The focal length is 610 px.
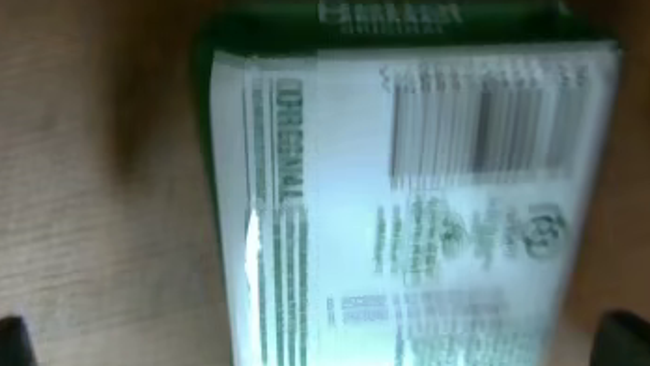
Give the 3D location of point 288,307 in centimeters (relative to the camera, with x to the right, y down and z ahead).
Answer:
(-0.5, 1.8, 9.0)

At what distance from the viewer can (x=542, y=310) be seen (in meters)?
0.095

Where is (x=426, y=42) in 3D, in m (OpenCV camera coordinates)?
(0.013, -0.018, 0.074)

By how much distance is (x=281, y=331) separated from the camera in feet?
0.304

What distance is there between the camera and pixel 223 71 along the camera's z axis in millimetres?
71

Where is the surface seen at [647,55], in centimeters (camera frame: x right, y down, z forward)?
(5.7, -2.3, 10.5)

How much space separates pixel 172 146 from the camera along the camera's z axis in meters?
0.108

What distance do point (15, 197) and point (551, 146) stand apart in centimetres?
9.3

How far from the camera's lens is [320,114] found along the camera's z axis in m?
0.074

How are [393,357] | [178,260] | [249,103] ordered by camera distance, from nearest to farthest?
[249,103]
[393,357]
[178,260]

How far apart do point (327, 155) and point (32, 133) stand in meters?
0.059

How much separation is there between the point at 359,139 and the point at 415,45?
13mm

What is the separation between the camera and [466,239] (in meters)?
0.086

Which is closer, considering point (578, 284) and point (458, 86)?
point (458, 86)

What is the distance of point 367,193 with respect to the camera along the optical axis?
80mm

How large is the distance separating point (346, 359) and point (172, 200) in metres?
0.044

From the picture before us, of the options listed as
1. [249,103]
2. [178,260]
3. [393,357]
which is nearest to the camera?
[249,103]

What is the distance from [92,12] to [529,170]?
70 millimetres

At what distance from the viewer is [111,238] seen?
118 mm

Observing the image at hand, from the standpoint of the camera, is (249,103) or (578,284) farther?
(578,284)

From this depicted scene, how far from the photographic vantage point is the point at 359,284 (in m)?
0.089

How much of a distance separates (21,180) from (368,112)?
0.232 ft
